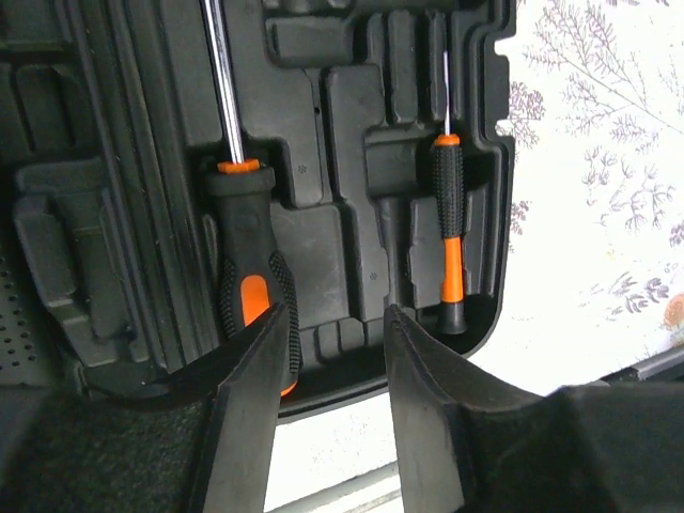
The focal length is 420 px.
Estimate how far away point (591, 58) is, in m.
0.233
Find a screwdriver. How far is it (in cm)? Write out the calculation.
Location: (447, 152)
Edge pixels: (443, 51), (454, 333)
Span in the image = √((454 − 443)² + (333 − 51)²) = 282 px
Physical span ≈ 12.8 cm
Distance from the camera = focal length × physical span / span in the image = 420 × 12.8 / 282 = 19.1 cm
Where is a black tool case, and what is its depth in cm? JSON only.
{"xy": [110, 127], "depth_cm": 12.9}
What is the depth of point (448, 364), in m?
0.091
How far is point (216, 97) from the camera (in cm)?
14.2
